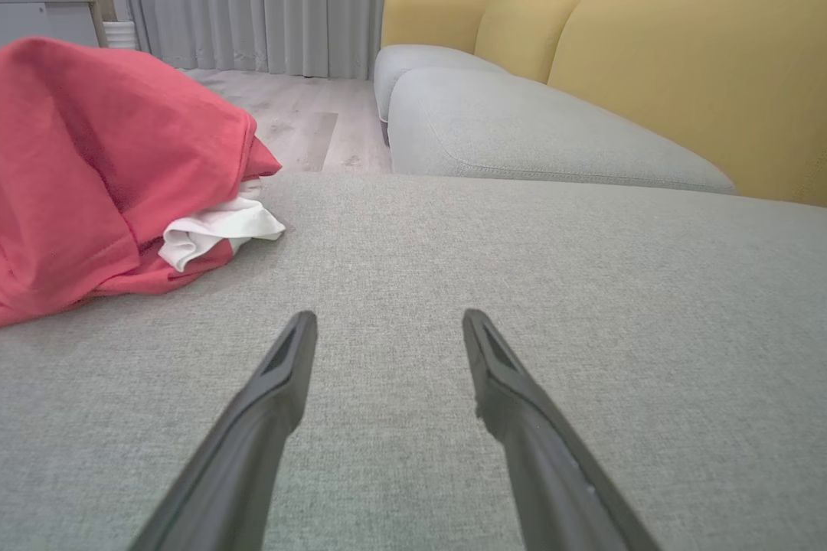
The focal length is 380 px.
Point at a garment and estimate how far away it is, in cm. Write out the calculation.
Pixel: (74, 168)
Edge pixels: (45, 38), (100, 295)
Size in pixels = sqrt((100 - 45)^2 + (295 - 38)^2) = 263 px
Real size ≈ 12.8 cm
Depth = focal length * real size / size in pixels = 380 * 12.8 / 263 = 18.5 cm
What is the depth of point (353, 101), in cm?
256.9
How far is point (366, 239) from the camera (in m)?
0.265
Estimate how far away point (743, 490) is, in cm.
14.4
